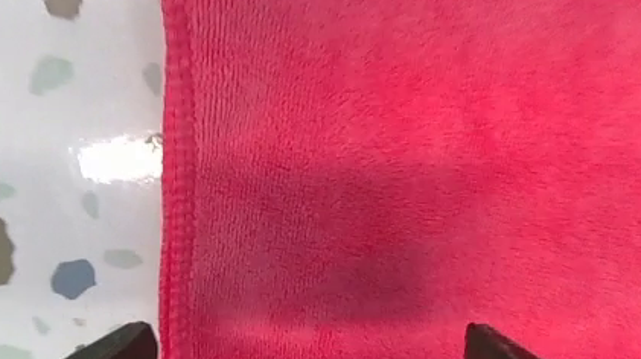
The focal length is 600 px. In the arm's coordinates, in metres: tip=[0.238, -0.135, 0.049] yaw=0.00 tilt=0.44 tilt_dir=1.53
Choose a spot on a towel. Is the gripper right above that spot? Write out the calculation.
Towel: at (504, 96)
Spot straight below the gripper: (309, 273)
Offset right in the picture ~ 0.054 m
Offset up in the picture ~ 0.052 m
Picture right, in the arm's axes = (cos(yaw), sin(yaw)) = (cos(0.00), sin(0.00)) = (1.000, 0.000)
Picture up, in the arm's axes = (-sin(yaw), cos(yaw)) = (0.000, 1.000)
Move = offset right * picture right + offset up * picture up = 0.054 * (1.000, 0.000) + 0.052 * (0.000, 1.000) = (0.054, 0.052) m
Target = tip + move = (0.238, -0.135) + (0.054, 0.052) = (0.292, -0.083) m
Distance to move = sqrt(0.054**2 + 0.052**2) = 0.075 m
Lined up (within 0.02 m)? 0.075 >= 0.02, so no
